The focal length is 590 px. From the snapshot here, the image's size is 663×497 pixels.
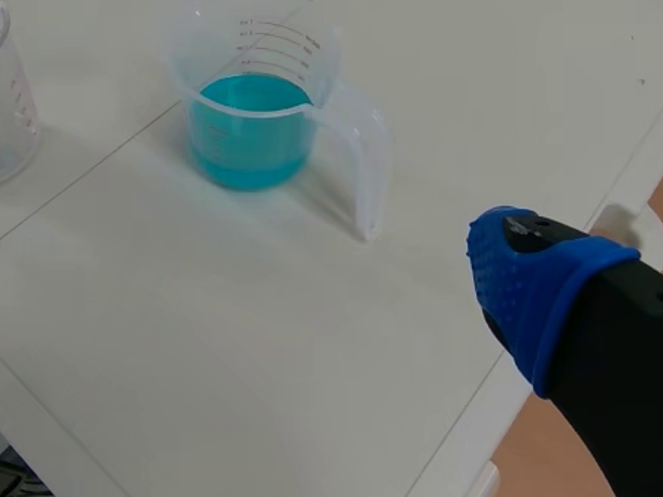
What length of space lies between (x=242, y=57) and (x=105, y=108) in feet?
0.346

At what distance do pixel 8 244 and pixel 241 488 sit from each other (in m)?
0.190

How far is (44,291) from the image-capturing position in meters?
0.313

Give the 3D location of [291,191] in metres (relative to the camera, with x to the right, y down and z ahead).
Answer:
(-0.025, -0.035, 0.361)

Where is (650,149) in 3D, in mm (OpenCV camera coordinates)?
(215, -67, 407)

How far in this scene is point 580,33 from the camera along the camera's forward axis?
45.6 cm

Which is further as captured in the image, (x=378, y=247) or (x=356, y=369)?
(x=378, y=247)

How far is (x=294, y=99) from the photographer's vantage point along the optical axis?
357mm

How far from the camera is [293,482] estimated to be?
0.928 feet

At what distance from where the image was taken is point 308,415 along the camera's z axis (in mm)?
298

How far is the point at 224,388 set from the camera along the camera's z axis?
30.0 centimetres

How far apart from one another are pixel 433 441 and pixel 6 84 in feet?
0.942

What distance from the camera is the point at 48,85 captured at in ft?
1.254

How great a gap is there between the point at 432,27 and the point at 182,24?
0.214m

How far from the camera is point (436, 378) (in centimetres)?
31.5

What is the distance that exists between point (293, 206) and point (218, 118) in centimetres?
8.3

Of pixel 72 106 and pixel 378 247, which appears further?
pixel 72 106

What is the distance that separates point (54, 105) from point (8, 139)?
6.7cm

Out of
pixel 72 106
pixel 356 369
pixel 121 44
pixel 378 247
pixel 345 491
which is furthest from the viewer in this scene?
pixel 121 44

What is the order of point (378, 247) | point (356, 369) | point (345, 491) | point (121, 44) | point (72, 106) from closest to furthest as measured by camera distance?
point (345, 491), point (356, 369), point (378, 247), point (72, 106), point (121, 44)

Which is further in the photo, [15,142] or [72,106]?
[72,106]

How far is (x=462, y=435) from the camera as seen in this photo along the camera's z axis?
0.303m

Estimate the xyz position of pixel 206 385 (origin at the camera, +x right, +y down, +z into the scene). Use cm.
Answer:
(-6.4, 7.0, 29.9)
